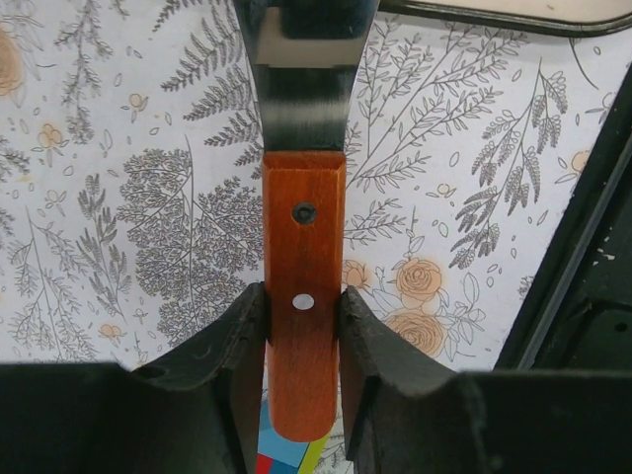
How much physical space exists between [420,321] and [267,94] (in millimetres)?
194

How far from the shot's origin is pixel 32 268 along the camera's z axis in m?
0.303

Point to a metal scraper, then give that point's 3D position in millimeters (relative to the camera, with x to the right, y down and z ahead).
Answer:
(303, 237), at (-4, 0, 123)

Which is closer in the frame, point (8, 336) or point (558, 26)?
point (558, 26)

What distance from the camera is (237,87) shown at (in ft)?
0.744

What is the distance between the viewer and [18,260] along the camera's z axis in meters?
0.303

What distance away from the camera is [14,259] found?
0.303 metres

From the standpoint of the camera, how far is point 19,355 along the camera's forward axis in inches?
13.50

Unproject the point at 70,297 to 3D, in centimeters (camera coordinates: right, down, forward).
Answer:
(-18.1, 4.5, 30.8)

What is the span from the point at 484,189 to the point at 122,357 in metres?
0.283

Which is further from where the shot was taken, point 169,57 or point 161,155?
point 161,155

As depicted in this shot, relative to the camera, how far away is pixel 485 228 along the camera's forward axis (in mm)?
234

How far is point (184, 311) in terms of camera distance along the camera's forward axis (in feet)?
0.963

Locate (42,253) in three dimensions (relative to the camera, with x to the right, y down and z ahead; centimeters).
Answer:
(-19.4, 1.2, 29.6)

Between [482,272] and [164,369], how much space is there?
8.23 inches

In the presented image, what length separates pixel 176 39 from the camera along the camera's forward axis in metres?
0.222

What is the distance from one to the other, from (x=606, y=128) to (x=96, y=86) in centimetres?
27.0

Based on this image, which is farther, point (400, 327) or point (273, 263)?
point (400, 327)
